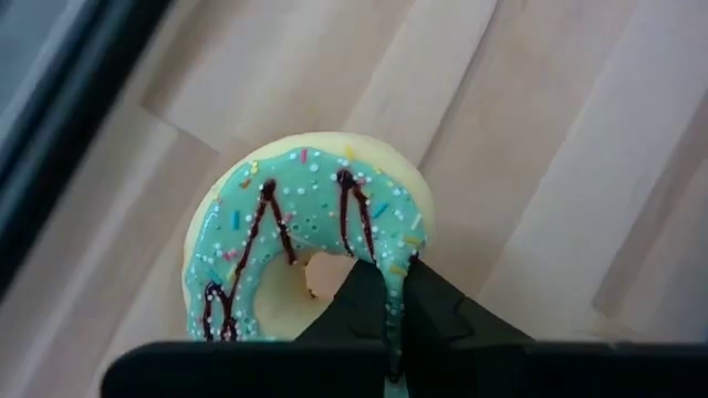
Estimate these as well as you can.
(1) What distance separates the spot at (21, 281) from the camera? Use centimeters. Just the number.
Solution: 16.1
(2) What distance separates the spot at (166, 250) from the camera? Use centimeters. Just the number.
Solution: 16.0
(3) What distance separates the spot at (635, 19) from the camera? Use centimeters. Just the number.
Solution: 15.5
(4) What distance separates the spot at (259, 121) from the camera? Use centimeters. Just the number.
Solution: 16.0
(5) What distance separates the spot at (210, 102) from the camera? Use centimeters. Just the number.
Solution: 16.0
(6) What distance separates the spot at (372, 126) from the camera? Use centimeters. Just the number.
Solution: 15.8
